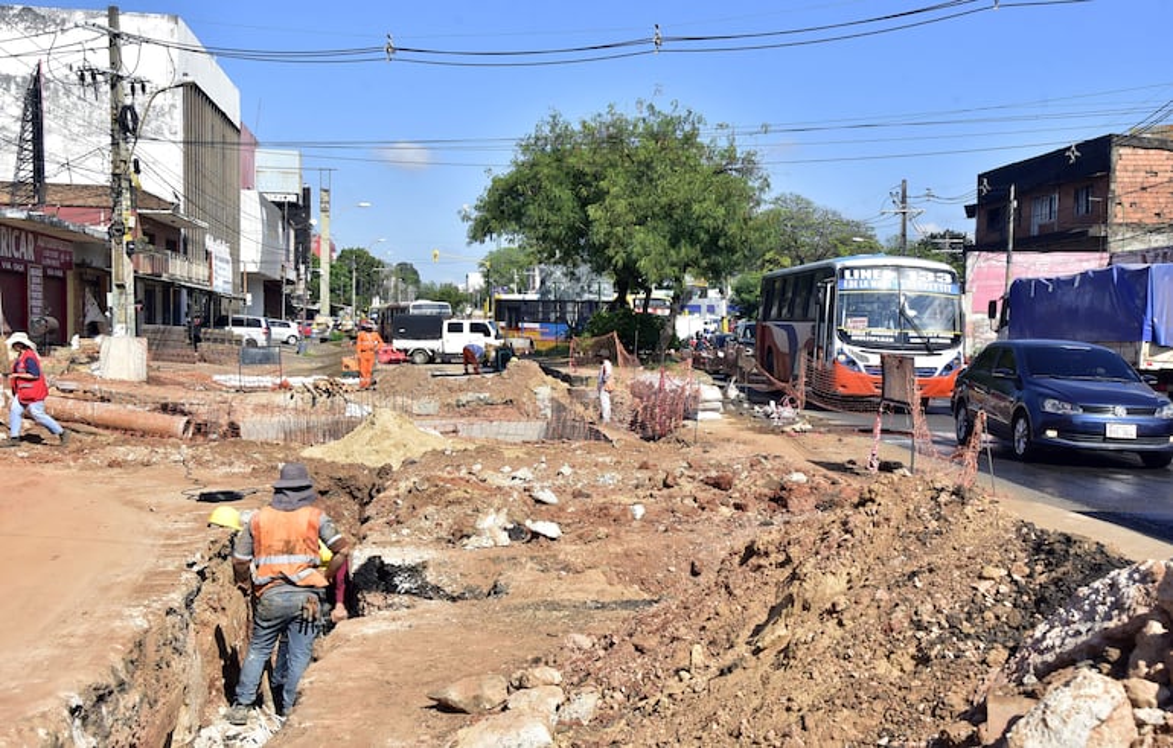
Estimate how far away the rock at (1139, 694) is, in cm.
322.1
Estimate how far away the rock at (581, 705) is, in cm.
508.6
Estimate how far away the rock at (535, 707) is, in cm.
516.0
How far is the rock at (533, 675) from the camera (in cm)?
551.2
